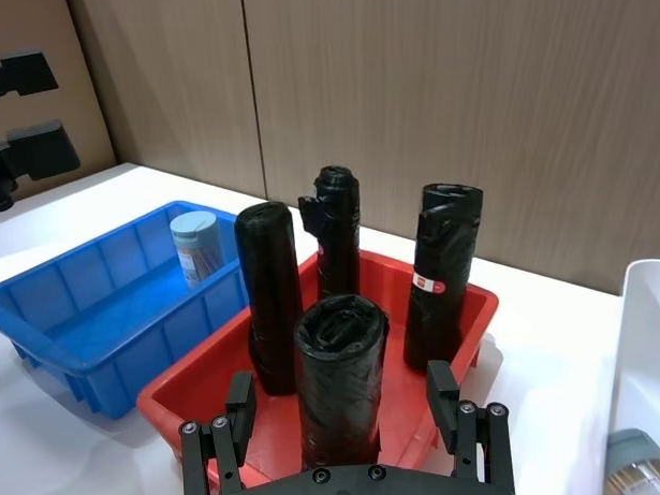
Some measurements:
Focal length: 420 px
Of the two, the white box at pixel column 646, row 352 and the blue box at pixel column 92, row 316, which is closest to the camera? Answer: The white box.
Of the two, pixel column 308, row 407 and pixel column 169, row 471, which is closest to the camera? Answer: Pixel column 308, row 407.
Of the two, pixel column 171, row 326 and pixel column 251, row 170, which is closest to the camera? Answer: Pixel column 171, row 326.
